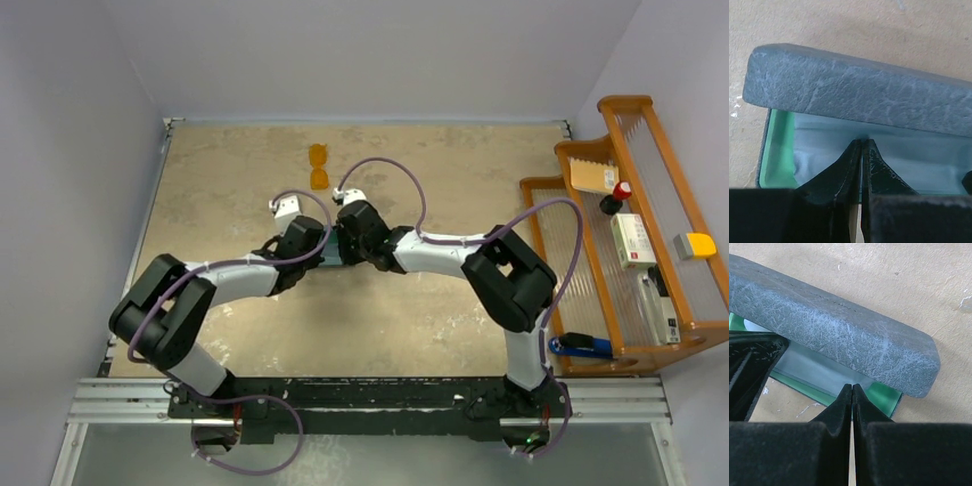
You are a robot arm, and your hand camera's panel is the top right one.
how much distance between gripper fingers and the grey-blue case at (913, 97)
Give it in millimeters. Roughly is fine. Don't use digits.
=> seventy-five millimetres
